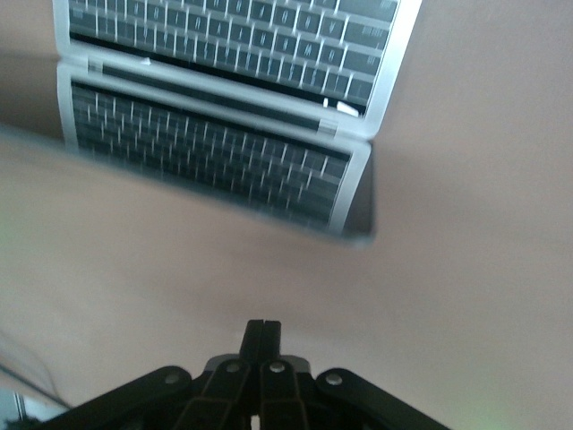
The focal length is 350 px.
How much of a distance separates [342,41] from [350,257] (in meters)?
0.188

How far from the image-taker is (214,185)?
33.8 centimetres

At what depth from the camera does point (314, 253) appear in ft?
1.125

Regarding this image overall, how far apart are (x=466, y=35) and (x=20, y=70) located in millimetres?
405

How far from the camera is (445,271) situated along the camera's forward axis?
0.318m

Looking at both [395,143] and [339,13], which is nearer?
[339,13]

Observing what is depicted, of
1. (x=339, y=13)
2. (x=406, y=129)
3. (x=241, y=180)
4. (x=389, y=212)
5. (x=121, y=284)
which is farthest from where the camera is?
(x=121, y=284)

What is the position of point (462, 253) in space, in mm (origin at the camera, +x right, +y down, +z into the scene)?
(155, 34, 308)

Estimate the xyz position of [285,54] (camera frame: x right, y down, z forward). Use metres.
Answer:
(-0.003, -0.129, 0.274)

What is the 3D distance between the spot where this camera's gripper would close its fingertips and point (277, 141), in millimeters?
189

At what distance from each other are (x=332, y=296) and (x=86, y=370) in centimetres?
40.9

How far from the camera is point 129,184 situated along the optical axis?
1.188 ft

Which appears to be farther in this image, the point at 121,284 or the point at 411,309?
the point at 121,284

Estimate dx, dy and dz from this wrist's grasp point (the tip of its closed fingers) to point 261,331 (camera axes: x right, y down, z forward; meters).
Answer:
(-0.001, -0.011, -0.017)

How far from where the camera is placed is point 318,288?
358 millimetres

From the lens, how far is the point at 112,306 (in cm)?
44.4

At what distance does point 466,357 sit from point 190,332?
31.3cm

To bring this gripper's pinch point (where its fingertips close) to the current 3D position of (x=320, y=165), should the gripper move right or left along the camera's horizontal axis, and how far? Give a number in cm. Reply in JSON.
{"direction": "right", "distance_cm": 3.8}

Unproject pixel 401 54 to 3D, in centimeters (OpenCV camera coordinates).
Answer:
(8.4, -12.0, 25.5)

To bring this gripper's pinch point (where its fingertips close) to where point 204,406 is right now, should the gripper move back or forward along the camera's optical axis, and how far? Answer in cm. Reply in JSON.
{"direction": "back", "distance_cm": 7.2}

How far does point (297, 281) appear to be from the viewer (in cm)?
36.1

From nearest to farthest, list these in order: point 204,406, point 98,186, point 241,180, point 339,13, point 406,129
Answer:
point 204,406 → point 339,13 → point 406,129 → point 241,180 → point 98,186

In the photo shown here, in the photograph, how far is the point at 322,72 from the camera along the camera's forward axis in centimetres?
27.2

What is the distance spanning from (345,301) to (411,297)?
0.065m

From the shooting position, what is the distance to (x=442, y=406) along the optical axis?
1.250ft

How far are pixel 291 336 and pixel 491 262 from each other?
219mm
